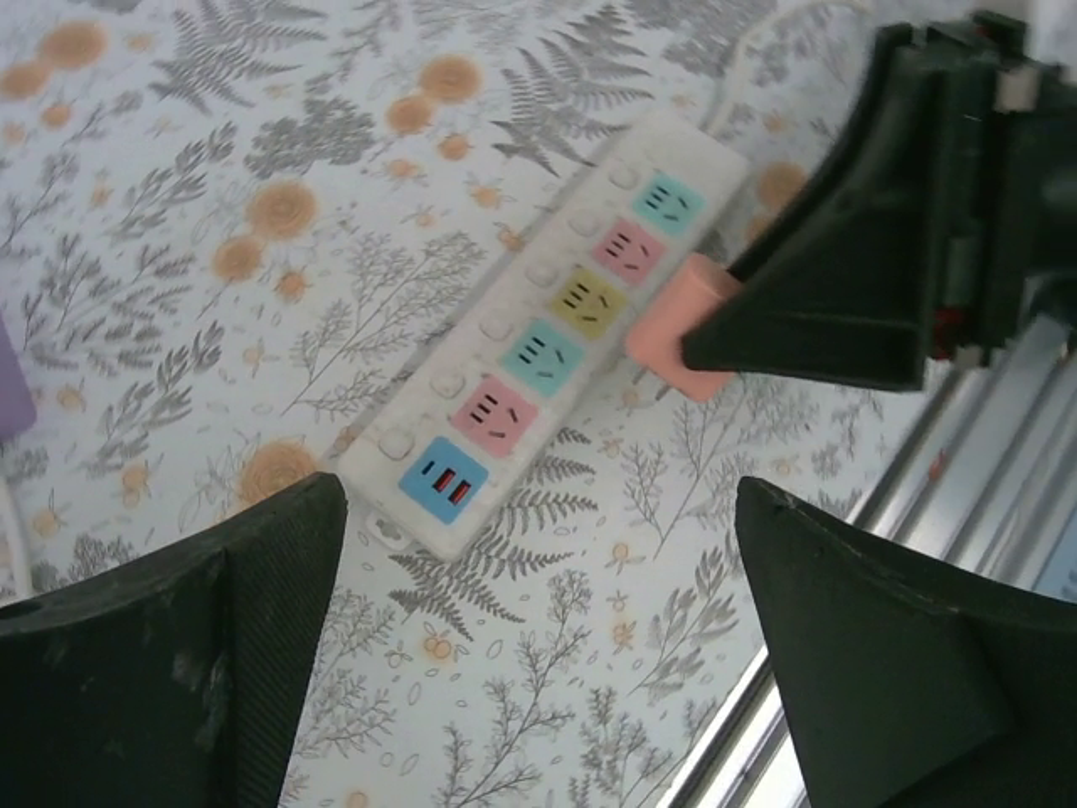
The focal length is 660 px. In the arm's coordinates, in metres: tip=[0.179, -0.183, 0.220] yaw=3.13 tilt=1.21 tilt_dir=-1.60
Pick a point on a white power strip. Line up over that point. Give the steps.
White power strip: at (446, 450)
Going straight down, the gripper lands at: (523, 573)
Gap right in the picture: about -0.041 m
Gap up in the picture: about 0.059 m
Picture right, in the arm's axes = (cos(yaw), sin(yaw)) = (cos(3.13), sin(3.13)) = (-1.000, 0.012)
Picture up, in the arm's axes = (-sin(yaw), cos(yaw)) = (-0.012, -1.000)
Move = gap right * picture right + gap up * picture up = -0.041 * (-1.000, 0.012) + 0.059 * (-0.012, -1.000) = (0.040, -0.059) m
Target = tip + move = (0.179, -0.183) + (0.040, -0.059) = (0.219, -0.242) m
Distance to move = sqrt(0.040^2 + (-0.059)^2) = 0.071 m
Lined up before moving (within 0.02 m)? 0.071 >= 0.02, so no
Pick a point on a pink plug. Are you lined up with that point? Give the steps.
Pink plug: at (700, 285)
Going straight down, the gripper lands at: (523, 573)
Gap right in the picture: about 0.061 m
Gap up in the picture: about 0.091 m
Picture right, in the arm's axes = (cos(yaw), sin(yaw)) = (cos(3.13), sin(3.13)) = (-1.000, 0.012)
Picture up, in the arm's axes = (-sin(yaw), cos(yaw)) = (-0.012, -1.000)
Move = gap right * picture right + gap up * picture up = 0.061 * (-1.000, 0.012) + 0.091 * (-0.012, -1.000) = (-0.062, -0.090) m
Target = tip + move = (0.179, -0.183) + (-0.062, -0.090) = (0.117, -0.273) m
Distance to move = sqrt((-0.062)^2 + (-0.090)^2) = 0.109 m
Lined up (within 0.02 m)? 0.109 >= 0.02, so no
